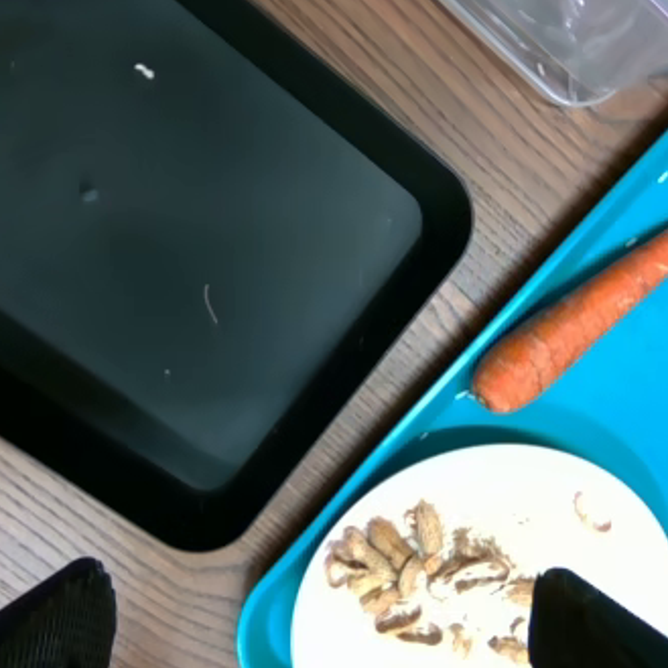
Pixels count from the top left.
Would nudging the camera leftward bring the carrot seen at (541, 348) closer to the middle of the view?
No.
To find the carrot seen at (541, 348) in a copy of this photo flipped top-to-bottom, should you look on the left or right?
Right.
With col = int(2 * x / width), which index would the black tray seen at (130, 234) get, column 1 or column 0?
Column 0.
